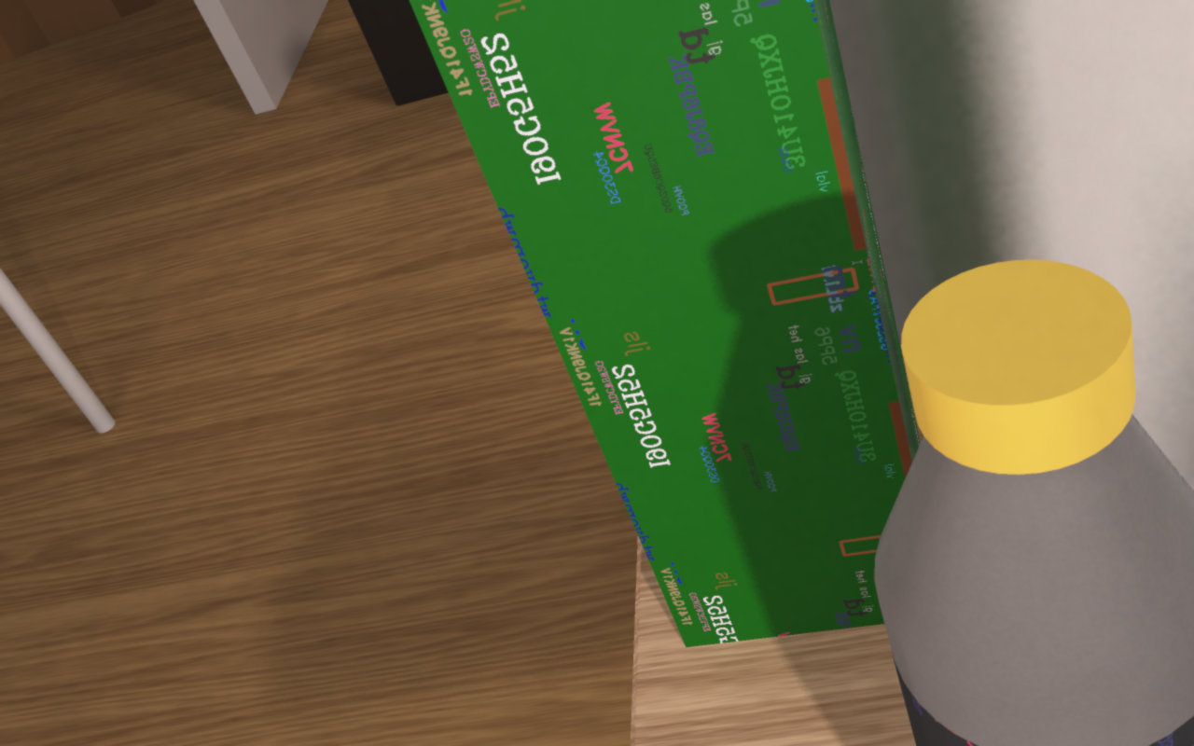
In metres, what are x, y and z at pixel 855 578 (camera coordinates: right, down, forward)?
(0.067, 0.053, 0.329)

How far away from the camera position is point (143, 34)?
310.3cm

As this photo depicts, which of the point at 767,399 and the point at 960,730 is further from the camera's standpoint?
the point at 767,399

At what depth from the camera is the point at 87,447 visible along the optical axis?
5.976ft

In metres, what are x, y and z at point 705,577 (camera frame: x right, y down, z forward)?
(0.028, 0.053, 0.334)

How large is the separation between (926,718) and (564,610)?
3.701 feet

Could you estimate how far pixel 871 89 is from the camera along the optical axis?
0.33 meters

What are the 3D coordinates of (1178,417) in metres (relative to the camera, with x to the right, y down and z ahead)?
(0.119, 0.009, 0.262)

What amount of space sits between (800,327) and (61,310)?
6.919 feet

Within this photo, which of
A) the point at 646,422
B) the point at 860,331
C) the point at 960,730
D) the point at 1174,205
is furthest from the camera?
the point at 646,422

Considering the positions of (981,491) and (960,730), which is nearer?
(981,491)

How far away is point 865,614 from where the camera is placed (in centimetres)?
33.8

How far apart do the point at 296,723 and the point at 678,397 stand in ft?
3.72

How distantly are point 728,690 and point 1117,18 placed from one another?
0.20 meters

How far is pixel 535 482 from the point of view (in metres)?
1.48

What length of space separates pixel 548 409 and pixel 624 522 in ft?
0.77

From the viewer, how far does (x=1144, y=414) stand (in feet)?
0.90

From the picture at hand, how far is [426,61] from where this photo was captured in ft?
7.51

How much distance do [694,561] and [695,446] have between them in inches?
1.65

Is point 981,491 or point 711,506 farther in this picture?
point 711,506

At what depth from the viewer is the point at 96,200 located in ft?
8.04

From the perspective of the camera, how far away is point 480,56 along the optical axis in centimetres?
23.9

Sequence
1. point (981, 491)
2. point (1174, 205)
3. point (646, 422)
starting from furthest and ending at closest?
point (646, 422), point (1174, 205), point (981, 491)
